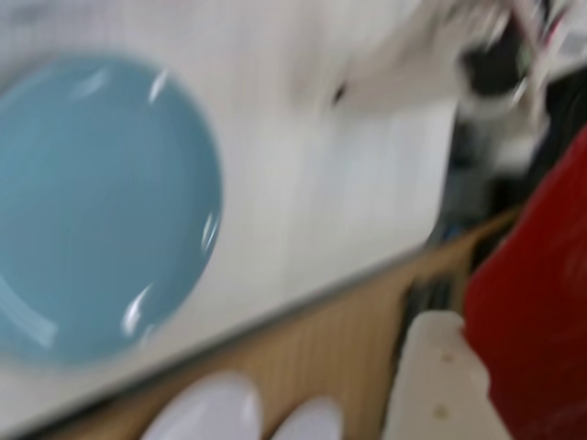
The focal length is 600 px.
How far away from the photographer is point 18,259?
0.289 metres

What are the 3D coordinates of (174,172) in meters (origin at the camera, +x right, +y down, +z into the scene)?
(-0.082, -0.026, 0.353)

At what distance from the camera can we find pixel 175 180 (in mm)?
354

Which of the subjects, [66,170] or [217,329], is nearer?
[66,170]

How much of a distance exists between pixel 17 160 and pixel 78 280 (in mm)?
72

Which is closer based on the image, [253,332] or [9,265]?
[9,265]

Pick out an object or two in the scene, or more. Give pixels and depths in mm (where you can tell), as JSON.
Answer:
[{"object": "sushi", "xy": [537, 303]}, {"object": "blue dish", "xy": [93, 211], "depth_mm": 317}]

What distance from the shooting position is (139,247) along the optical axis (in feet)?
1.124

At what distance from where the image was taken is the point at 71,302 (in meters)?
0.313

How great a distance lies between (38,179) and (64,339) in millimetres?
88

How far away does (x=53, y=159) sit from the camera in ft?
0.969

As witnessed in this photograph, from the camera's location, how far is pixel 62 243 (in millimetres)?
306

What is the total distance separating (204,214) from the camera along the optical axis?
37.4 centimetres

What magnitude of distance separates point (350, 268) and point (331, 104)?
164 mm

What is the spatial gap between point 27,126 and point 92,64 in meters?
0.047

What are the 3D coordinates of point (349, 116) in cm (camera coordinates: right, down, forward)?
(2.9, -8.2, 49.4)

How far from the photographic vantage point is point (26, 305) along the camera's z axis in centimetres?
29.5
